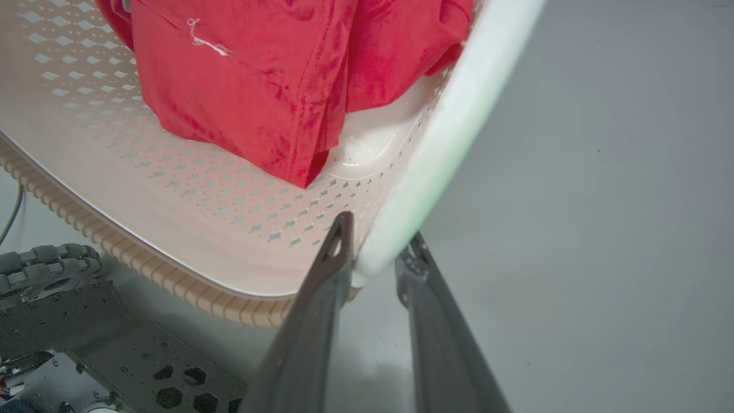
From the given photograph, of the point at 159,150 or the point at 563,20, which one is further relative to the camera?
the point at 563,20

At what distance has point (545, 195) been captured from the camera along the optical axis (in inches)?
12.68

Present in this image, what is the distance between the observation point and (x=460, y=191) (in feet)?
1.10

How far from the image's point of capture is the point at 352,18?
15.9 cm

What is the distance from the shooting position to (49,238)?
1.535 ft

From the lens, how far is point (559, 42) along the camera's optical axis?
315 millimetres

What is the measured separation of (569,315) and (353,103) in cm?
32.8

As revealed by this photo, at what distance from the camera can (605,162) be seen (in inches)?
12.25

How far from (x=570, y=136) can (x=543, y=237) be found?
11.7 centimetres

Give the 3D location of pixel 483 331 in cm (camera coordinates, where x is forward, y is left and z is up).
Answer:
(33.3, -13.4, -14.4)

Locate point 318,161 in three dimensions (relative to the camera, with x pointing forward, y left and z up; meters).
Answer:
(0.210, 0.035, 0.033)

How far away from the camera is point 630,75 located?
0.30 m

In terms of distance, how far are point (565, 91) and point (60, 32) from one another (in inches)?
18.28

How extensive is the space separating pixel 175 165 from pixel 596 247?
1.348 feet

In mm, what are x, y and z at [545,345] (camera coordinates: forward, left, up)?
(322, -201, -158)

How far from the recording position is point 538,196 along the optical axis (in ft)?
1.06

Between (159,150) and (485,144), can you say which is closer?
(159,150)

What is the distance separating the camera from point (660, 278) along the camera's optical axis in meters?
0.30

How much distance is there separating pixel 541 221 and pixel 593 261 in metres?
0.07

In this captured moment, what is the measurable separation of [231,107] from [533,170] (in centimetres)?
30.9

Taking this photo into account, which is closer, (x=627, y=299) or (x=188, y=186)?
(x=188, y=186)
